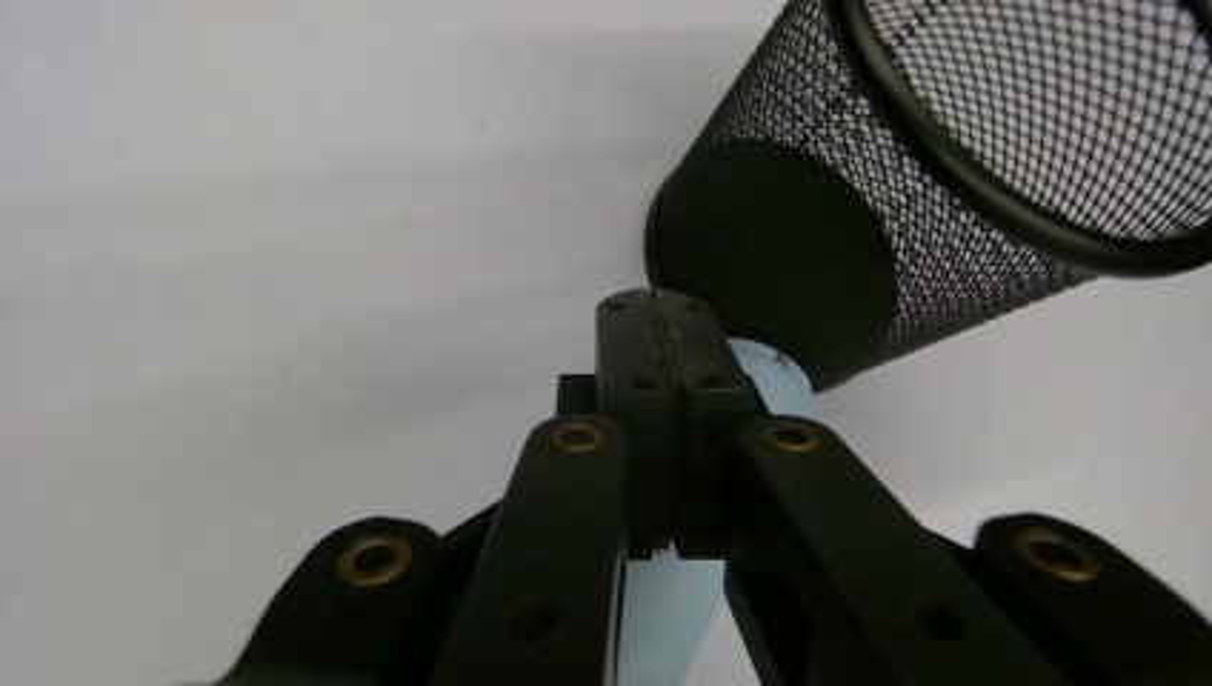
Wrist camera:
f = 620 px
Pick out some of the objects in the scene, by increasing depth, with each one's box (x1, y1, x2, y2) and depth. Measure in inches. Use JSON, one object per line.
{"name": "black mesh pen holder", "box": [646, 0, 1212, 389], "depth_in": 3.9}
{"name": "light blue plastic object", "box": [729, 337, 812, 417], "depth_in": 5.9}

